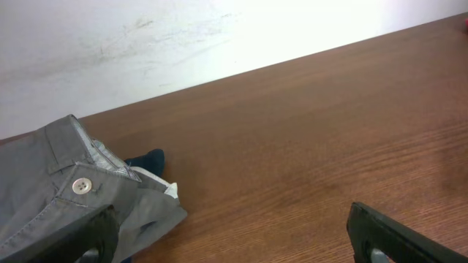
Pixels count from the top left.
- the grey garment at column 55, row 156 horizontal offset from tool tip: 22.1 cm left
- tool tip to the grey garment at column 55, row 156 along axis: 17.7 cm
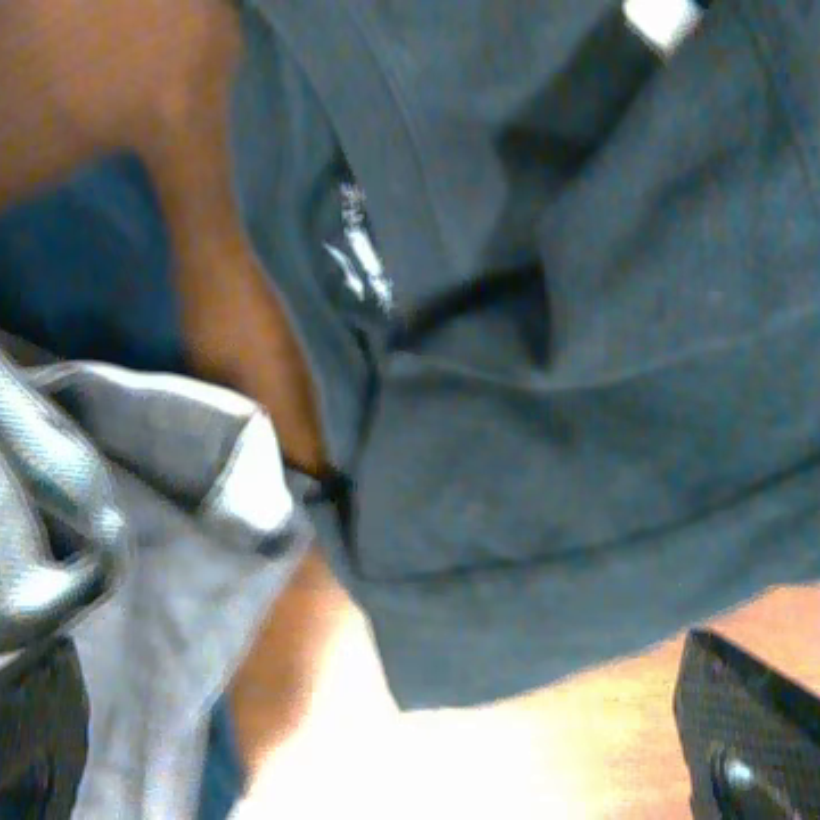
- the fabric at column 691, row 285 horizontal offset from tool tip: 8.2 cm right
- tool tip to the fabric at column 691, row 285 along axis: 12.2 cm
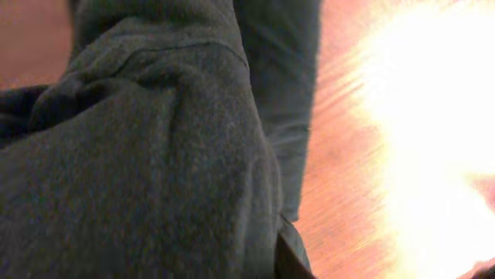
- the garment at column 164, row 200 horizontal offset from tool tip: 2.0 cm left
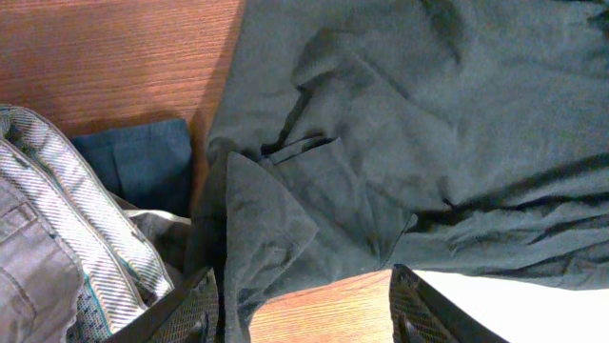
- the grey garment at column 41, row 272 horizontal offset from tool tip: 15.6 cm left
